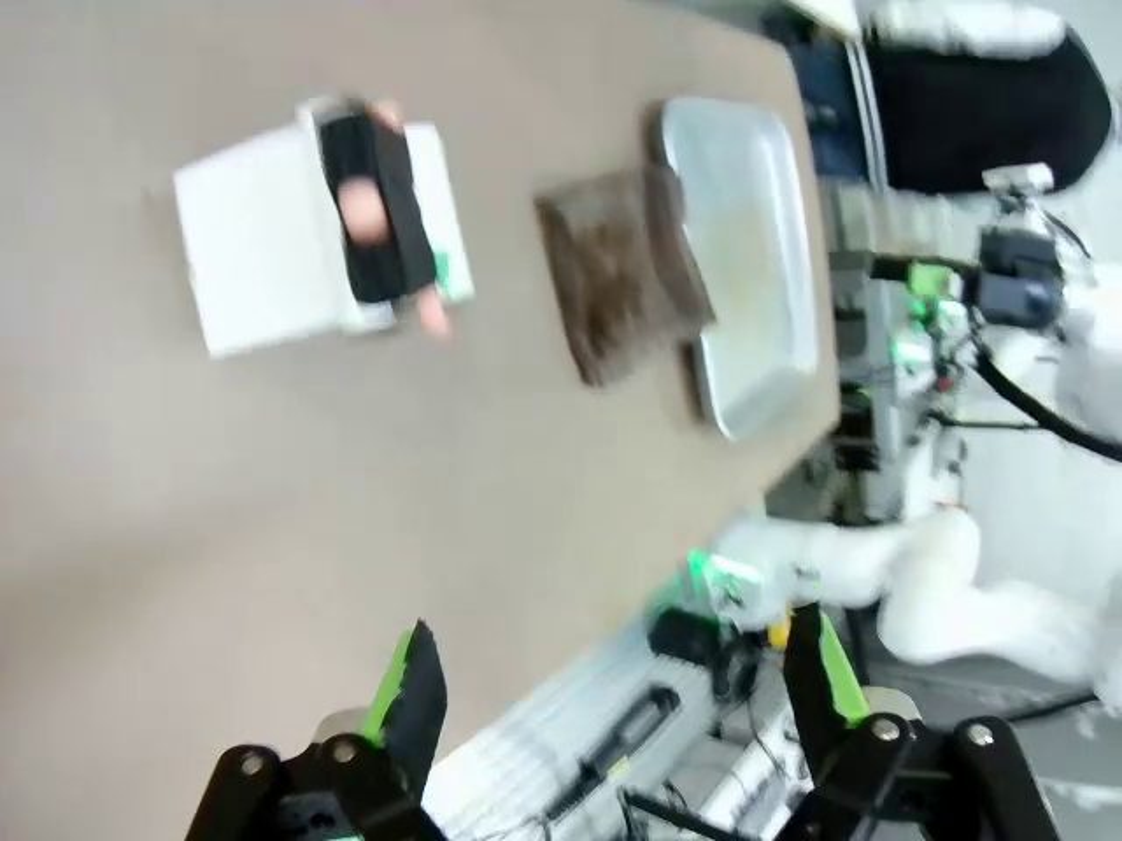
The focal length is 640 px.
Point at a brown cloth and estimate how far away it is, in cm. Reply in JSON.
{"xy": [633, 298], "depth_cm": 53.9}
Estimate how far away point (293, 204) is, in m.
0.274
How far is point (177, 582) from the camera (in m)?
0.297
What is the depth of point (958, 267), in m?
0.434
